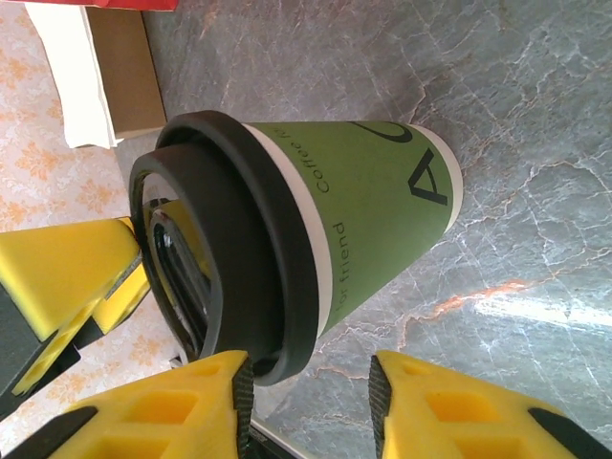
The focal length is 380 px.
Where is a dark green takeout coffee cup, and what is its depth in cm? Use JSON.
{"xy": [273, 225], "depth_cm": 8.9}
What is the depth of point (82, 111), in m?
0.415
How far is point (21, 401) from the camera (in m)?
0.129
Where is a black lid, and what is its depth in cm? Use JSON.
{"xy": [222, 236], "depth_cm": 8.8}
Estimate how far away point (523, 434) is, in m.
0.056
